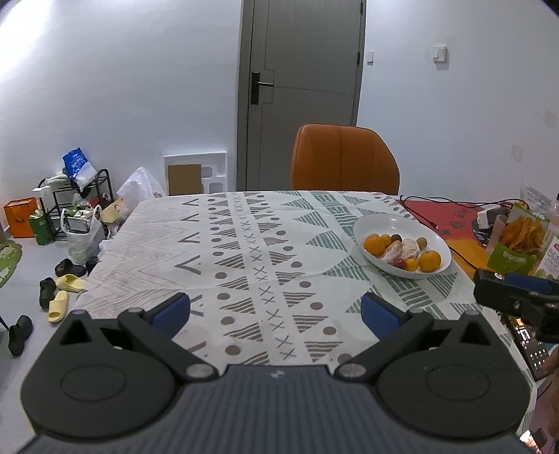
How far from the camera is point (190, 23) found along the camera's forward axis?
1.242 m

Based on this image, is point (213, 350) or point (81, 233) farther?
point (81, 233)

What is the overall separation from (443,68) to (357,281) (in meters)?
1.191

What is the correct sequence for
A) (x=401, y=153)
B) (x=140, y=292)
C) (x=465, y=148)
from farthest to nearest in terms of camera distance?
1. (x=401, y=153)
2. (x=465, y=148)
3. (x=140, y=292)

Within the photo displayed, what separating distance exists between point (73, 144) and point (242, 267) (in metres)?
1.976

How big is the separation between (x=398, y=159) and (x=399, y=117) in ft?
0.831

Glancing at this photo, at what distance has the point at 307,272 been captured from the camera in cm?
41.7

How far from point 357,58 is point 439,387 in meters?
2.099

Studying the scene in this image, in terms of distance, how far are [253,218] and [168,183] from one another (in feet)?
4.685

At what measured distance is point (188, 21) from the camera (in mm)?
1233

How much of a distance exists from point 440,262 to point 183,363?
0.468 meters

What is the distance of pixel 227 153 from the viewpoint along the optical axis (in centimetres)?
176.3

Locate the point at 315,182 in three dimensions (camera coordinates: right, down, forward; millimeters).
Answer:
(138, -182, 911)

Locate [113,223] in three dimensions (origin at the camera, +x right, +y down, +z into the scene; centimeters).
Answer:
(-115.5, -6.9, 157.9)

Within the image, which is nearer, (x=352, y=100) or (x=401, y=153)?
(x=401, y=153)

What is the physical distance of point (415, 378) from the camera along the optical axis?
5.1cm

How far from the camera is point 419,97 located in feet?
3.596

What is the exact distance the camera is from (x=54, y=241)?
1584 mm

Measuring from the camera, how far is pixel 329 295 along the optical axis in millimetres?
377

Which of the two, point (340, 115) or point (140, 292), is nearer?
point (140, 292)

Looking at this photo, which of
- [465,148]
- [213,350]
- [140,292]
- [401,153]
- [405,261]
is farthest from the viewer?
[401,153]

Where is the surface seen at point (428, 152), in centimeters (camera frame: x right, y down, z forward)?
(77.8, -41.5, 112.2)

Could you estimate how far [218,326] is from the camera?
313mm
